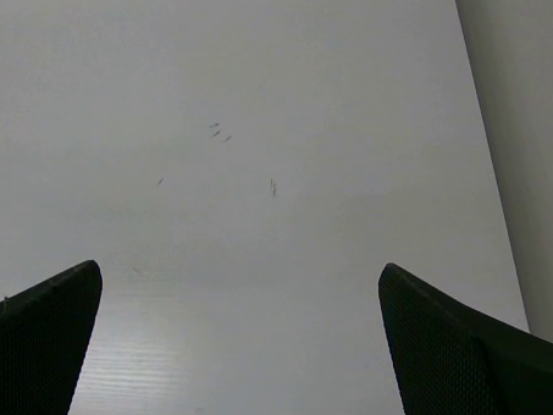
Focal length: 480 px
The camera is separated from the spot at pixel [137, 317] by 43.9 centimeters.
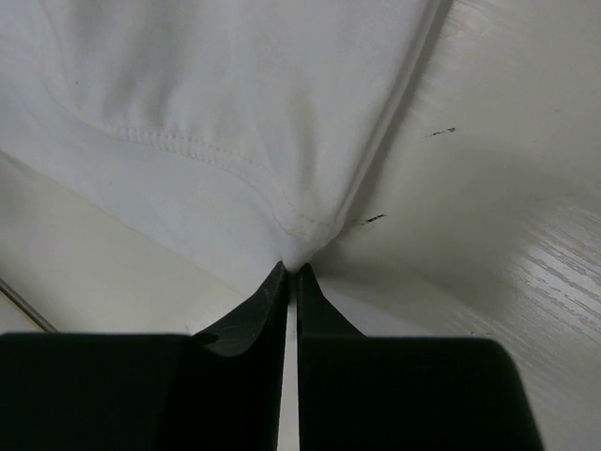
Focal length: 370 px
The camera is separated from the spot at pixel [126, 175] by 17.7 centimeters.
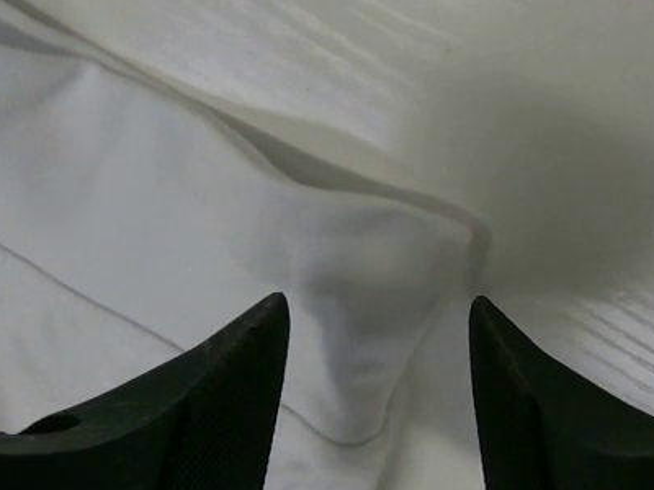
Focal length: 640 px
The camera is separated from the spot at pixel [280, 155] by 15.3 centimeters.
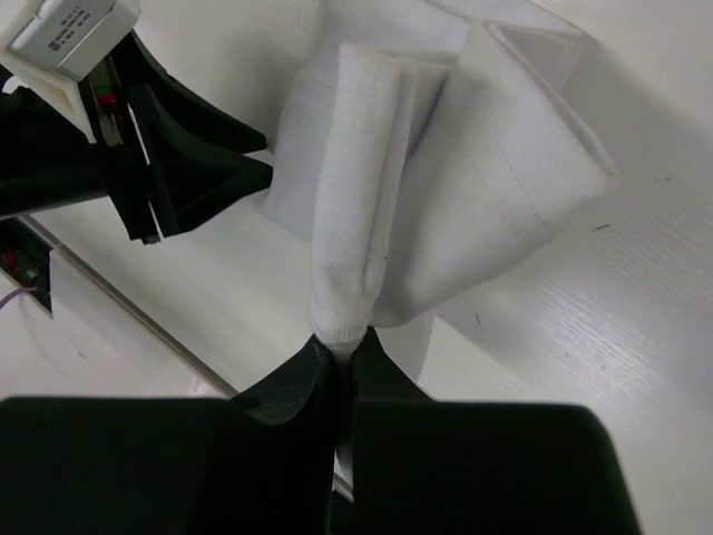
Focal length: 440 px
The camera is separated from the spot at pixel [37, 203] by 21.4 centimeters.
